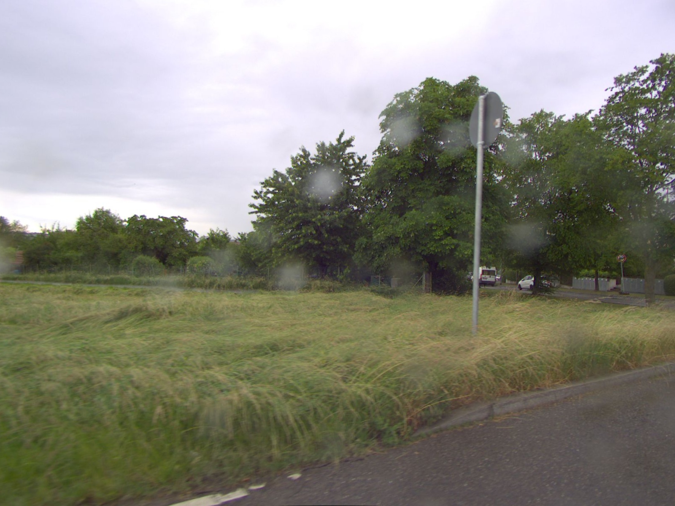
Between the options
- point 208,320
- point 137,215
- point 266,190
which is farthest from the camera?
point 137,215

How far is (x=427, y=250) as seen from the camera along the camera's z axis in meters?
19.2

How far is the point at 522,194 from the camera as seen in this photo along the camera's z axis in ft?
78.6

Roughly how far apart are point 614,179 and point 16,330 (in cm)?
2069

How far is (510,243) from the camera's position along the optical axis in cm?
2445

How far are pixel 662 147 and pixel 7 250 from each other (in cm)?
5606

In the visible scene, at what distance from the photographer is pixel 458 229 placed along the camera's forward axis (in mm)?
18720

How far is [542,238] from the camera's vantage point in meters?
27.2

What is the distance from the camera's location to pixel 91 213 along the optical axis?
5028 cm

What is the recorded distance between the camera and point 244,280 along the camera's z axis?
24.3m

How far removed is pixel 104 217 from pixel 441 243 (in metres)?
46.4

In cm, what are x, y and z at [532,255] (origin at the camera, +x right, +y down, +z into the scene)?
(1141, 16, 2450)

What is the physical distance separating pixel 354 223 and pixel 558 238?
1139cm

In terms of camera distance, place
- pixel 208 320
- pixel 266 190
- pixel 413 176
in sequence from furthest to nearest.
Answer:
pixel 266 190 > pixel 413 176 > pixel 208 320

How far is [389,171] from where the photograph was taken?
19691 mm

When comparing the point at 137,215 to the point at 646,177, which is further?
the point at 137,215

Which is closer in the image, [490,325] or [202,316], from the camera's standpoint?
[490,325]

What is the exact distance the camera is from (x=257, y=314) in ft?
29.7

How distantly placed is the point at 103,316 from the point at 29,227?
57.8 m

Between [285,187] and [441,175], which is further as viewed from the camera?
[285,187]

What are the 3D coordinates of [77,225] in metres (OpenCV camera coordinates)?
(-31.10, -3.18, 49.32)

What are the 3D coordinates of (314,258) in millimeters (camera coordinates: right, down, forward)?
(-1448, 334, 25753)

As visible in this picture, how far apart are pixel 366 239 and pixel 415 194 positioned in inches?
136
